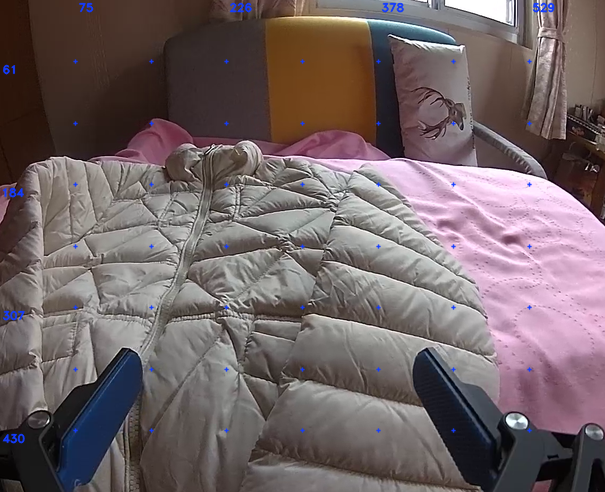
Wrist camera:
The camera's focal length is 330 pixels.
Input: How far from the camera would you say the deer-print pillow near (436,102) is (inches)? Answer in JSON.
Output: {"result_in": 37.4}
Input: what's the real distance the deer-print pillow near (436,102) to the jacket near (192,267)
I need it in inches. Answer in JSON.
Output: {"result_in": 39.2}
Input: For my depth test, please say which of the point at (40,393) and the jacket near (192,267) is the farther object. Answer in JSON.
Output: {"result": "jacket near (192,267)"}
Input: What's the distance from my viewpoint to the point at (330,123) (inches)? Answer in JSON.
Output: {"result_in": 42.2}
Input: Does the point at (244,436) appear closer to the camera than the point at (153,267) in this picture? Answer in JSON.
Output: {"result": true}
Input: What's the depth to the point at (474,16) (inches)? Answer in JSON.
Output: {"result_in": 44.5}
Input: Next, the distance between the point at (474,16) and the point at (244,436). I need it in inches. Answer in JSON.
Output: {"result_in": 70.6}
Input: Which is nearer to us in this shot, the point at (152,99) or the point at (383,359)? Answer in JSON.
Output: {"result": "point at (383,359)"}
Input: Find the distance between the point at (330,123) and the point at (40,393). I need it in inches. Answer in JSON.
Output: {"result_in": 43.1}
